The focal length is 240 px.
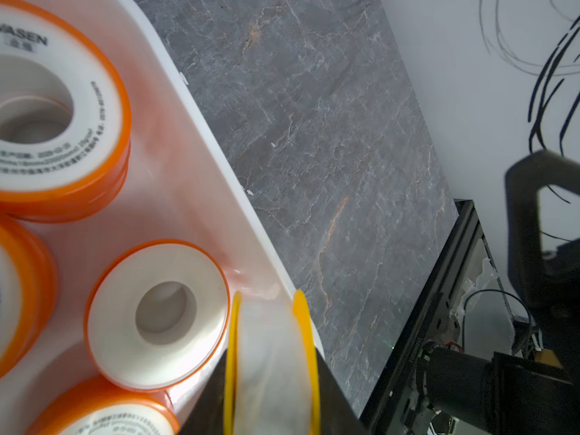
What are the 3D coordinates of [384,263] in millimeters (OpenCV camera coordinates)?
(109, 51, 296)

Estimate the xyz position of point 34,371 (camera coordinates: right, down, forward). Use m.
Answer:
(-0.123, 0.069, 0.105)

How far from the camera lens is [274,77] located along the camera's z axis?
223 mm

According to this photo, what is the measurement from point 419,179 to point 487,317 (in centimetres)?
28.4

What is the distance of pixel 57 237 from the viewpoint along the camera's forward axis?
11.4 cm

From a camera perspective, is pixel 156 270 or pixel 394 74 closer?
pixel 156 270

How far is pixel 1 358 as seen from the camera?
0.072m

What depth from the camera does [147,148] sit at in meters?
0.138

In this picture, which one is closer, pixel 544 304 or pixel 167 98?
pixel 167 98

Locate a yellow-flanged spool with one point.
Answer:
(270, 358)

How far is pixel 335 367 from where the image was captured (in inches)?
9.08

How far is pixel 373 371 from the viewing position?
0.864 ft

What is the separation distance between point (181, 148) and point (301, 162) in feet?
0.430

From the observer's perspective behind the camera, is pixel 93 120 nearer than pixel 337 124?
Yes

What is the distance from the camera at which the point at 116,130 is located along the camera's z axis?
95 millimetres

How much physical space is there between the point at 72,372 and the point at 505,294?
692 millimetres

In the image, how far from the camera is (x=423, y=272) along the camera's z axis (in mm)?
351

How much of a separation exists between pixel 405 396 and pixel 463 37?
45.2 centimetres
